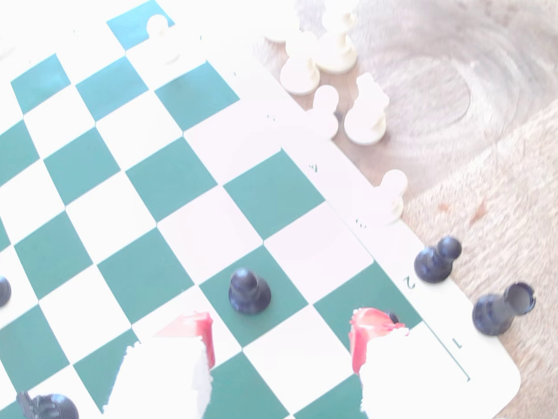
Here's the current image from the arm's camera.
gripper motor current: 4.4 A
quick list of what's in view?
A green and white chessboard, black and white chess pieces, a wooden surface and two gripper fingers with red tips.
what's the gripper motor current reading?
The gripper motor current reads 4.4 A.
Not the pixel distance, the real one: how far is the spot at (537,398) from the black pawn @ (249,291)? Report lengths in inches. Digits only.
5.8
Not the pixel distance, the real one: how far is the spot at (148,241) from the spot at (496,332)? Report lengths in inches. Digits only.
6.6
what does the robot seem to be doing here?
It looks like it's picking up or placing a chess piece on the board.
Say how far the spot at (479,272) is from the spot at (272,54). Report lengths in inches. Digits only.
6.2
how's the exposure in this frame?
Bright, washed out, overexposed
